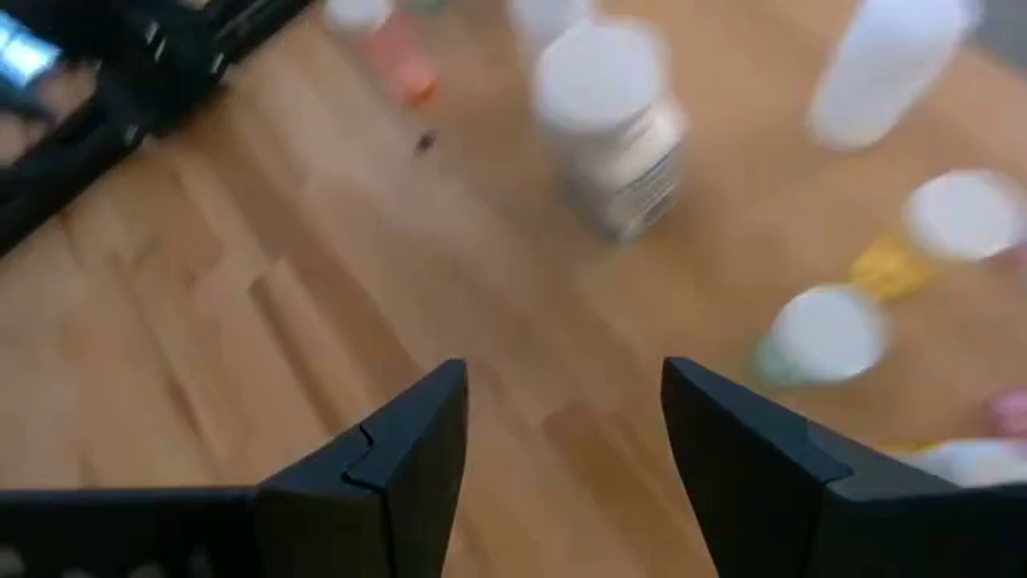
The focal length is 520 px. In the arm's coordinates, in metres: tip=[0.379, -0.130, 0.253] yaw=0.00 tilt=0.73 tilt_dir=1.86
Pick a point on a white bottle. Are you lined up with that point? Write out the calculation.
White bottle: at (904, 39)
Spot straight below the gripper: (636, 438)
Gap right in the image ≈ 0.102 m
Gap up in the image ≈ 0.110 m
Image right, in the arm's axes = (cos(yaw), sin(yaw)) = (cos(0.00), sin(0.00)) = (1.000, 0.000)
Image up, in the arm's axes = (-sin(yaw), cos(yaw)) = (0.000, 1.000)
Move = gap right × image right + gap up × image up = 0.102 × (1.000, 0.000) + 0.110 × (0.000, 1.000) = (0.102, 0.110) m
Target = tip + move = (0.379, -0.130) + (0.102, 0.110) = (0.481, -0.020) m
Length of the move = √(0.102² + 0.110²) = 0.150 m
Lined up (within 0.02 m)? 0.150 ≥ 0.02, so no
